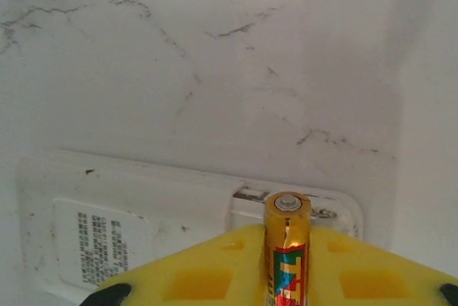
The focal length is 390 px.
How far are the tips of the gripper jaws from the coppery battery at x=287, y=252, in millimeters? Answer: 10 millimeters
